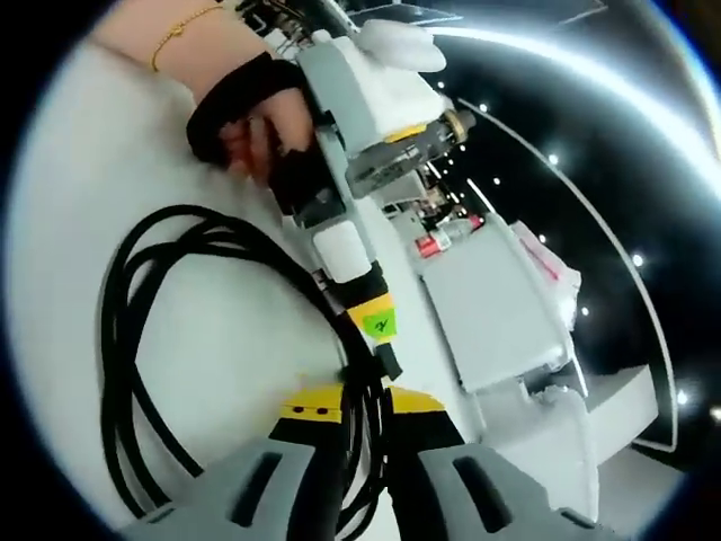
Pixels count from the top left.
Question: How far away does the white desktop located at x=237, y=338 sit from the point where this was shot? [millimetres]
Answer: approximately 88 millimetres

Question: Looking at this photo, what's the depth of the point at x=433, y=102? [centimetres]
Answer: approximately 10.3 centimetres

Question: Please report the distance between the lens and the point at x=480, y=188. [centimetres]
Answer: approximately 488.2 centimetres

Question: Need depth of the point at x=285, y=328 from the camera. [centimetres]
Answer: approximately 12.0 centimetres

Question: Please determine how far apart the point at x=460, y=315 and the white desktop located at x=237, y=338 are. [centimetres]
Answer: approximately 53.9 centimetres

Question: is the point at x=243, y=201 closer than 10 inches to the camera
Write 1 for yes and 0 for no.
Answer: 1

